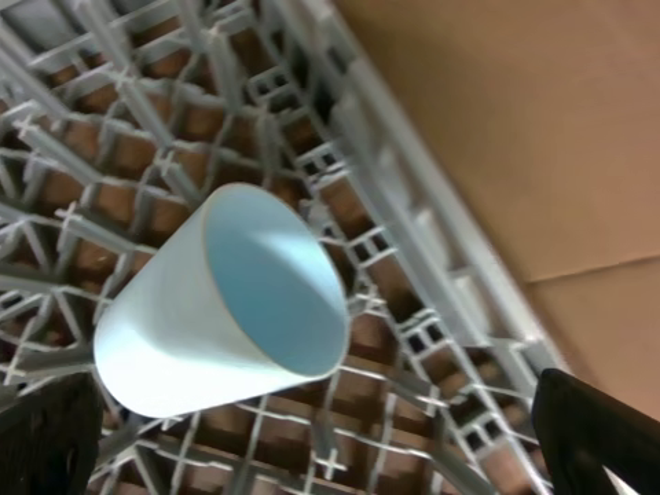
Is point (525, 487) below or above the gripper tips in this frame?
Below.
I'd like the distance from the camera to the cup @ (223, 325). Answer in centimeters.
About 13.1 centimeters.
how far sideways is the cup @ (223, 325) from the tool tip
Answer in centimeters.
2.5 centimeters to the left.
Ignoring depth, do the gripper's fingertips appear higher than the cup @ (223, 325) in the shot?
No.
